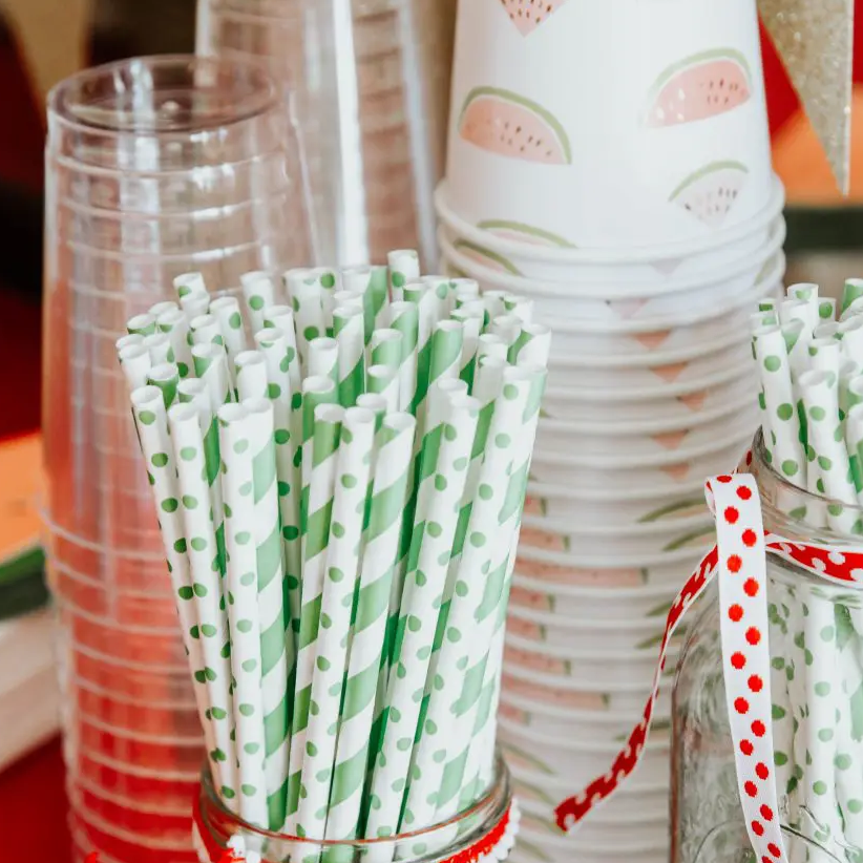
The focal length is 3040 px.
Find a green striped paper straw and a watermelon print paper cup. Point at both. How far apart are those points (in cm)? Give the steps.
Green striped paper straw: at (334, 630), depth: about 66.8 cm
Watermelon print paper cup: at (608, 20), depth: about 70.3 cm
Difference in the image plane: about 15.4 cm
Depth difference = 70.3 - 66.8 = 3.5 cm
Total distance = sqrt(difference in the image plane^2 + depth difference^2) = sqrt(15.4^2 + 3.5^2) = 15.8 cm
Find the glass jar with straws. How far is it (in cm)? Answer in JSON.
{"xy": [349, 683], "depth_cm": 67.5}
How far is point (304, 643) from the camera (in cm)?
67.9
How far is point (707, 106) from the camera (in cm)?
71.7
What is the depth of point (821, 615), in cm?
66.3
